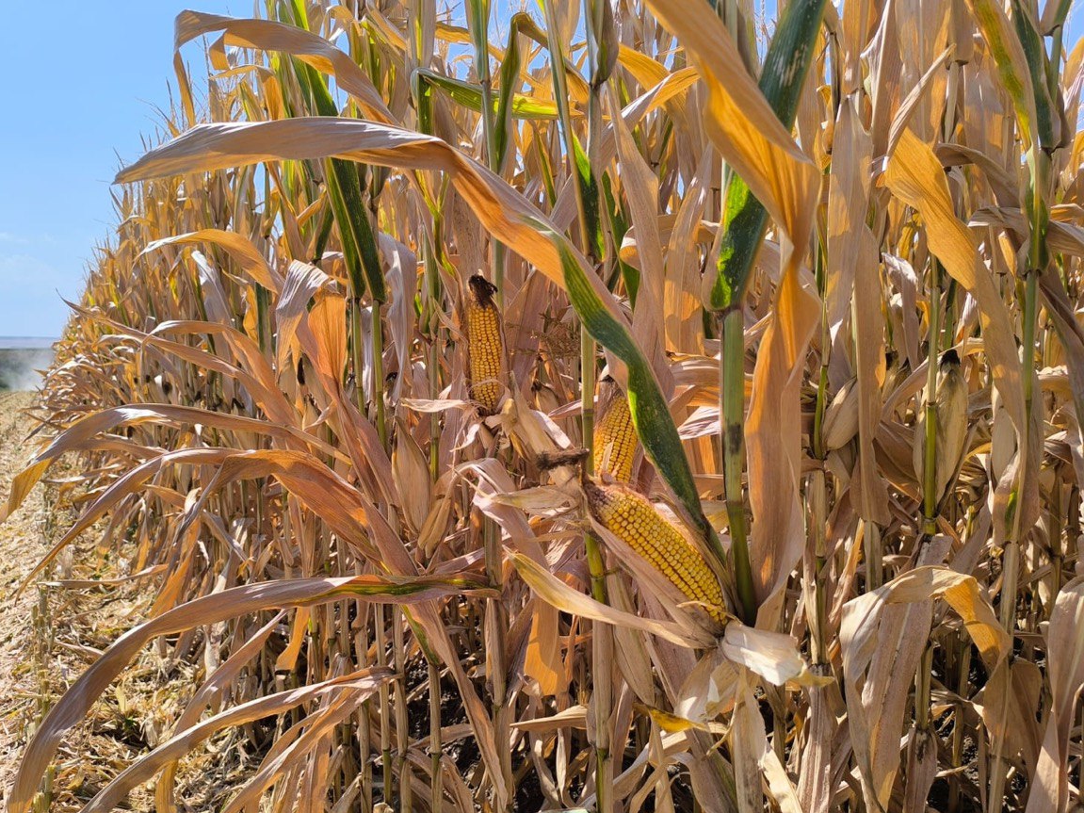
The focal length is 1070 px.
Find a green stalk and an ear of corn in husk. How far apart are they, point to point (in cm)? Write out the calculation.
Green stalk: at (931, 412), depth ≈ 154.6 cm
Ear of corn in husk: at (945, 425), depth ≈ 154.9 cm
Gap across the image ≈ 2.8 cm
Depth gap = 154.9 − 154.6 = 0.3 cm
Distance = √(gap across the image² + depth gap²) = √(2.8² + 0.3²) = 2.8 cm
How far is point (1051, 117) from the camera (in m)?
1.415
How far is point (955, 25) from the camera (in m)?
1.553
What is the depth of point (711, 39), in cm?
97.6
